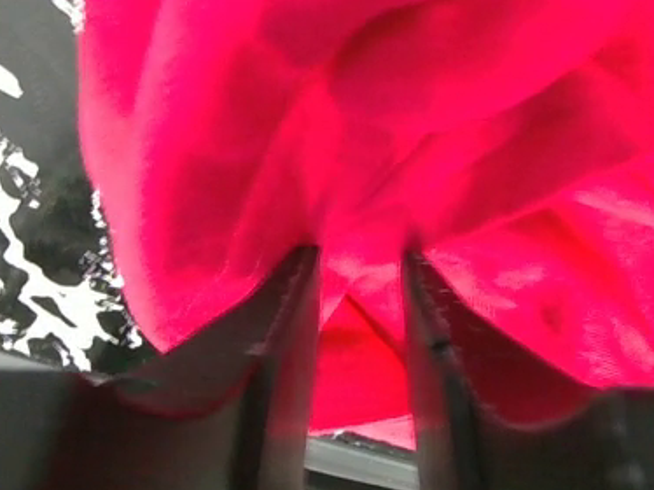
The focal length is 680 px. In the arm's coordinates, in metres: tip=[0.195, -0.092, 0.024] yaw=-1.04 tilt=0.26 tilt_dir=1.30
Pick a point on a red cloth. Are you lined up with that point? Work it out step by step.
Red cloth: pixel (572, 20)
Where the gripper would land: (360, 268)
Offset right in the image ≈ 0.034 m
Offset up in the image ≈ 0.061 m
Image right, in the arm's axes = (cos(yaw), sin(yaw)) = (cos(-1.04), sin(-1.04)) = (0.506, -0.862)
Image up, in the arm's axes = (-sin(yaw), cos(yaw)) = (0.862, 0.506)
Move = offset right * image right + offset up * image up = 0.034 * (0.506, -0.862) + 0.061 * (0.862, 0.506) = (0.070, 0.002) m
New position = tip + move = (0.195, -0.092) + (0.070, 0.002) = (0.265, -0.090) m
Length of the move = sqrt(0.070^2 + 0.002^2) = 0.070 m
Lined up (within 0.02 m)? 0.070 >= 0.02, so no
